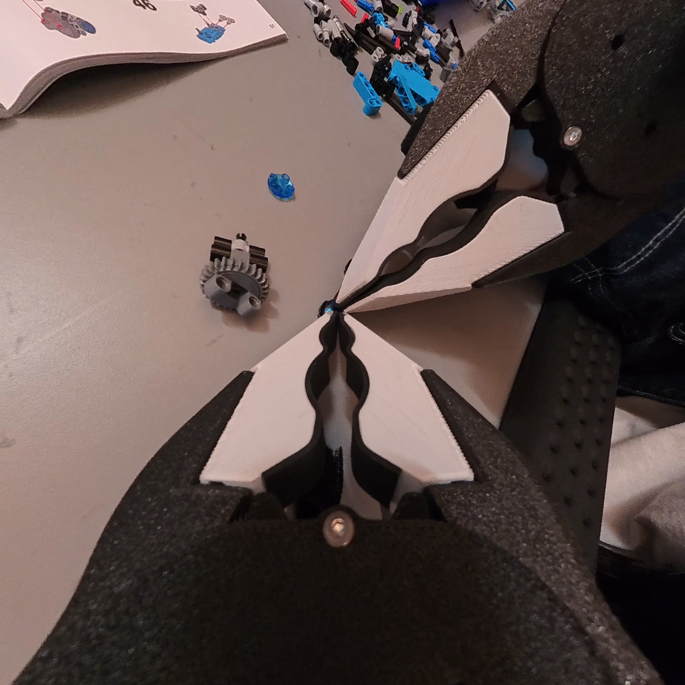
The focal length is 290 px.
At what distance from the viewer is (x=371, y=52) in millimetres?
253

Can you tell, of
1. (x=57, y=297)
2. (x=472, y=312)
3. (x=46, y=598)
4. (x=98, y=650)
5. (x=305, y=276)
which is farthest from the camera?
(x=472, y=312)

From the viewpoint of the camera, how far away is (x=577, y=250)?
0.400 ft

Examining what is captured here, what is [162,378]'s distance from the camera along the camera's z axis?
120mm

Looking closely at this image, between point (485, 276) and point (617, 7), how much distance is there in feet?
0.283

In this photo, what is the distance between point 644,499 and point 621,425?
0.259ft

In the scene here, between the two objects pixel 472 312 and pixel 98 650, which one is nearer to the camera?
pixel 98 650

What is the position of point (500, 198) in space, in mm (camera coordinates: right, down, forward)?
(65, -59, 119)

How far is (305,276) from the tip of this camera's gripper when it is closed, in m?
0.034

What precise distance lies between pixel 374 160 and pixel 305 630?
0.833 ft

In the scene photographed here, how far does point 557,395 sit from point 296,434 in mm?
220

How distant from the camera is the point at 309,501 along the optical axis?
13.4 cm

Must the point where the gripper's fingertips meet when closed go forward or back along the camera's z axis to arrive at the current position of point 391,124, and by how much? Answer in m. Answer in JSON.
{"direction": "forward", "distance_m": 0.088}

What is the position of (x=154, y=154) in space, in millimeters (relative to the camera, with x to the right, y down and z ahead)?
(-93, -93, 143)

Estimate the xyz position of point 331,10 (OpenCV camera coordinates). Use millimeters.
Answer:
(-9, -280, 243)

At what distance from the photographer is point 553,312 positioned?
260 millimetres

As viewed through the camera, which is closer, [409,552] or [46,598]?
[409,552]

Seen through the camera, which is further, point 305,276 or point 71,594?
point 305,276

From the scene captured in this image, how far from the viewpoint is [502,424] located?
20.2 cm

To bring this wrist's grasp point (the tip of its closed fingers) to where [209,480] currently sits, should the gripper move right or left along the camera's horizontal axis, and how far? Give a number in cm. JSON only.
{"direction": "left", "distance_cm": 2.9}

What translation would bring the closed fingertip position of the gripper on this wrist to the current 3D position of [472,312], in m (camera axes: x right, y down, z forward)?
(0.102, -0.009, 0.073)

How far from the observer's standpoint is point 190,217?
0.143 metres

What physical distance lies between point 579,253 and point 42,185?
0.226 meters

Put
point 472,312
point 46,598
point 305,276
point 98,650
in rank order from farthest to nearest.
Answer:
point 472,312 > point 305,276 > point 46,598 > point 98,650

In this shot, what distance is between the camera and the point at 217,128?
6.43 inches

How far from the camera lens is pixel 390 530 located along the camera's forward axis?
51 mm

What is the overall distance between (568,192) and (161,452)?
0.538ft
